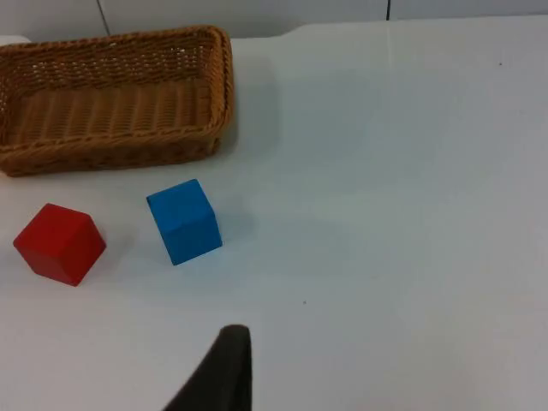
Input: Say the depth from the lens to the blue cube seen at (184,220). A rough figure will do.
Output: 46 centimeters
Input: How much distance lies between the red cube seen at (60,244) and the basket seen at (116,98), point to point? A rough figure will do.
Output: 25 centimeters
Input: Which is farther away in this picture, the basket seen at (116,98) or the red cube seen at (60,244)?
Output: the basket
